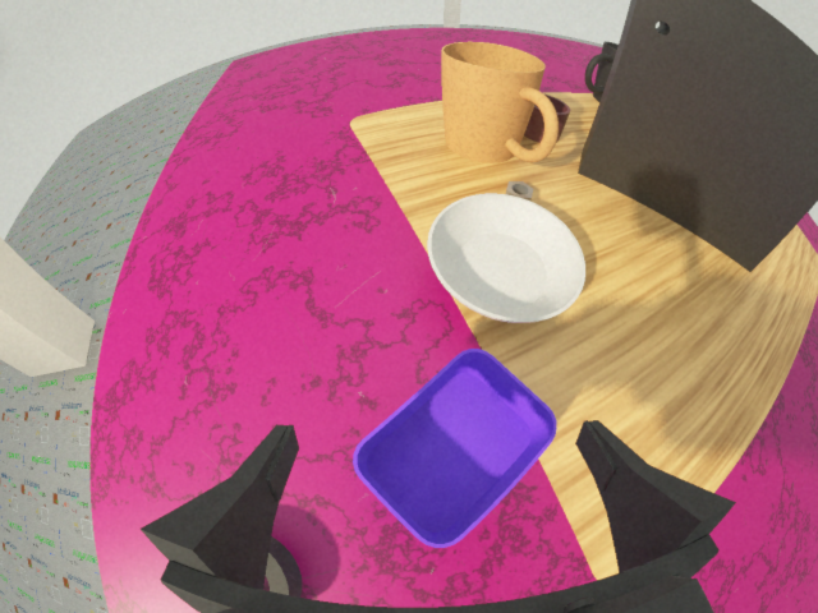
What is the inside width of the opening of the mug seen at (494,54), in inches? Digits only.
3.1
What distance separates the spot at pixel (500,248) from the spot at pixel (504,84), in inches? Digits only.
4.6
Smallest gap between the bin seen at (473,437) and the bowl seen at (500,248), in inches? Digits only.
0.8
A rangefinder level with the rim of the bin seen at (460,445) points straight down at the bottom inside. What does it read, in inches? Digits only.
1.1
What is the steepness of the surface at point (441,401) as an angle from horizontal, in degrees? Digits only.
1
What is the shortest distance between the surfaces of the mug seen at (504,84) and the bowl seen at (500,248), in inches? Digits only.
1.8
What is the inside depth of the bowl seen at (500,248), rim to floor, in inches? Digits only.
0.7
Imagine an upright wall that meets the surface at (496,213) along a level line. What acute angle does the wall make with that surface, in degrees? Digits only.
44
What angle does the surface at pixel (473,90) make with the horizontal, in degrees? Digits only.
87
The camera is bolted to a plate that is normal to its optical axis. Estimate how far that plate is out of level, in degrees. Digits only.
30
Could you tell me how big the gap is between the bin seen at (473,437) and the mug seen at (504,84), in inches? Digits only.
6.1
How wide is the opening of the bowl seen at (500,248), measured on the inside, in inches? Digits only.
3.5
